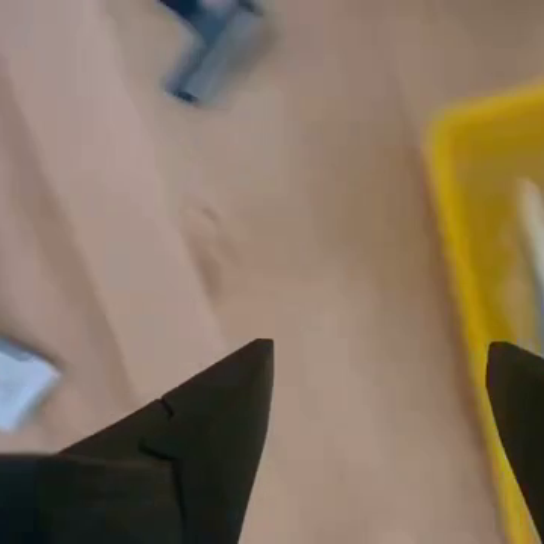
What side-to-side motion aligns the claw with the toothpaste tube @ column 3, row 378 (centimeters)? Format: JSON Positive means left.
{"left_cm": 14.4}
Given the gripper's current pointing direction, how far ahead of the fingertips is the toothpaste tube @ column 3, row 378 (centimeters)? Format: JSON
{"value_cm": 6.7}
